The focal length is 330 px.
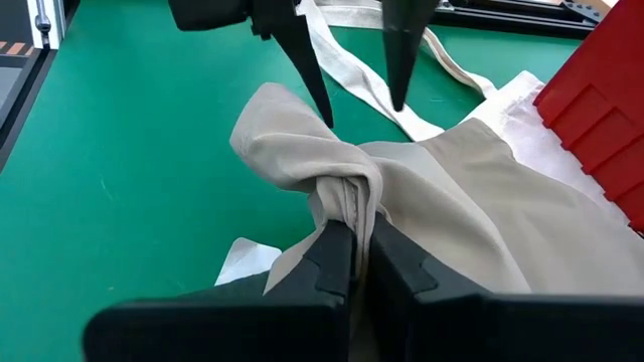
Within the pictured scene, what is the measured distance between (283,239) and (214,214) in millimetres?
52

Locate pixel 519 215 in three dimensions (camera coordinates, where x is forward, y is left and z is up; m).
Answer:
(0.205, -0.126, -0.022)

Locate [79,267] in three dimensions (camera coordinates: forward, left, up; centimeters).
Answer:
(19.8, 14.7, -5.3)

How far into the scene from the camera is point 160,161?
251mm

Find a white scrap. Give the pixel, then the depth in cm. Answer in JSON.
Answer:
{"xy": [243, 255], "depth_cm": 21.9}

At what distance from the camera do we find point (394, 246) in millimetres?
83

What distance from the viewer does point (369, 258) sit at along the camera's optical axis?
8.6cm

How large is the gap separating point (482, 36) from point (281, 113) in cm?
46.7

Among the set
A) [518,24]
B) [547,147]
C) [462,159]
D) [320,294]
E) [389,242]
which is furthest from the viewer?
[518,24]

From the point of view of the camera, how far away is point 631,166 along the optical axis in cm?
28.9

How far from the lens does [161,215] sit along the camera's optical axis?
0.741 ft

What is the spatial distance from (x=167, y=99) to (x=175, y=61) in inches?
2.07

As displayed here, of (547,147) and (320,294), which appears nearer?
(320,294)

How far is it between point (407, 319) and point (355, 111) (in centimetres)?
27.8

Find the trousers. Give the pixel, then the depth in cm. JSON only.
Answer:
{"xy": [347, 196], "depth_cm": 9.4}

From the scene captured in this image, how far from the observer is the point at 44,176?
0.226 m

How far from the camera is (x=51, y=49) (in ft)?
0.963

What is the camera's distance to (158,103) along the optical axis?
0.284 meters

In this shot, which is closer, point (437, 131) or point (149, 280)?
point (149, 280)
